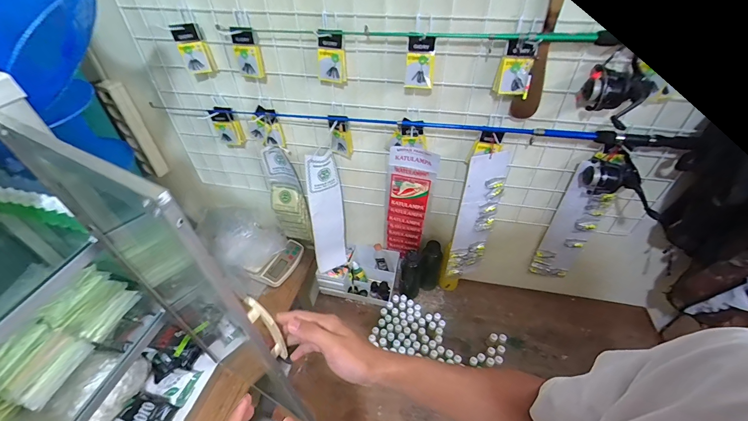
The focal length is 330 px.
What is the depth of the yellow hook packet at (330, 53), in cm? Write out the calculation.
Edges: (330, 31), (333, 83)
True span ≈ 10.6 cm
Span in pixels = √((333 - 330)² + (83 - 31)²) = 52 px
Distance = focal length × true span / span in pixels = 330 × 10.6 / 52 = 67.3 cm
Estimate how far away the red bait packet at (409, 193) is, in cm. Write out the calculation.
Edges: (413, 147), (404, 254)
True span ≈ 28.6 cm
Span in pixels = √((413 - 404)² + (254 - 147)²) = 107 px
Distance = focal length × true span / span in pixels = 330 × 28.6 / 107 = 88.2 cm
